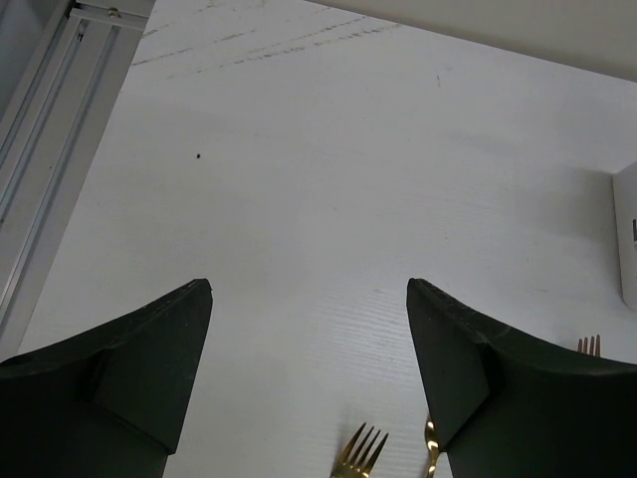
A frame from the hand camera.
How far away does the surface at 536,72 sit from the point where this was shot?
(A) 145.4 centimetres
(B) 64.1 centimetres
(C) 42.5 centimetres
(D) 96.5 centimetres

(C) 42.5 centimetres

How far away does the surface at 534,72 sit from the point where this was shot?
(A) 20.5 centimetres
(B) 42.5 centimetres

(B) 42.5 centimetres

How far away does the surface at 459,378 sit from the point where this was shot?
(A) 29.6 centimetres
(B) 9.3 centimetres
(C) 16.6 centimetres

(B) 9.3 centimetres

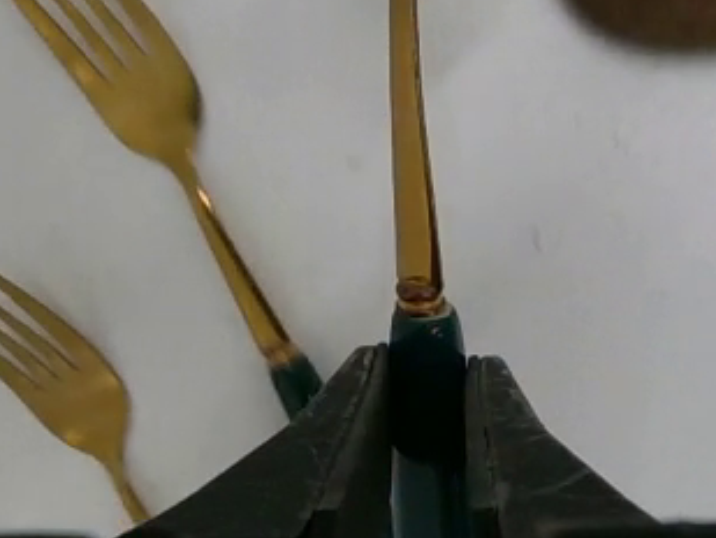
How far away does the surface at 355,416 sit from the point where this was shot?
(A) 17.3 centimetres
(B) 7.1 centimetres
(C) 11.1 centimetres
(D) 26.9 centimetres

(C) 11.1 centimetres

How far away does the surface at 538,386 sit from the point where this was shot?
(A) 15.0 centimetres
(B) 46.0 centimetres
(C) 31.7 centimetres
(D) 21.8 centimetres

(D) 21.8 centimetres

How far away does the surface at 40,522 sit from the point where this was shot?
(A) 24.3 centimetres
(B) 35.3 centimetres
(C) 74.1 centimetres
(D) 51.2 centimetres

(A) 24.3 centimetres

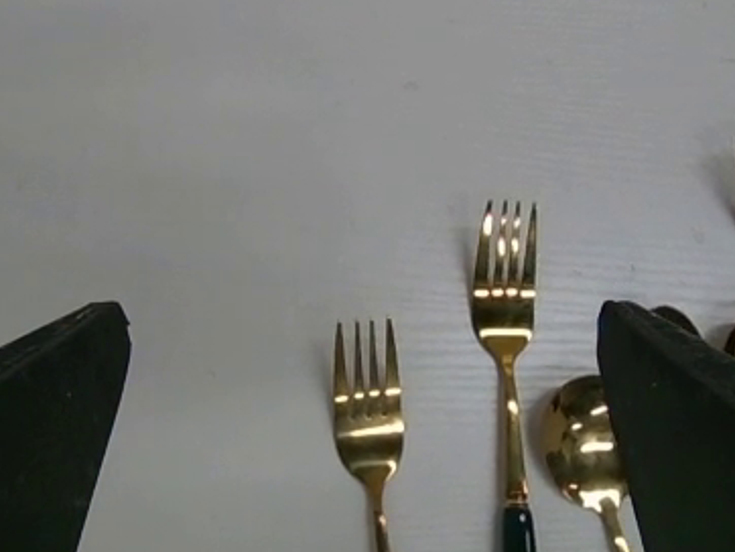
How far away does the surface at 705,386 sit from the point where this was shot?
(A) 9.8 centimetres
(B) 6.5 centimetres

(A) 9.8 centimetres

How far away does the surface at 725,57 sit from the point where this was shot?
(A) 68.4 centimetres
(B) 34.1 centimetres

(B) 34.1 centimetres

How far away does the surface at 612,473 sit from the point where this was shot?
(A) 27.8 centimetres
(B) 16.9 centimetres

(A) 27.8 centimetres

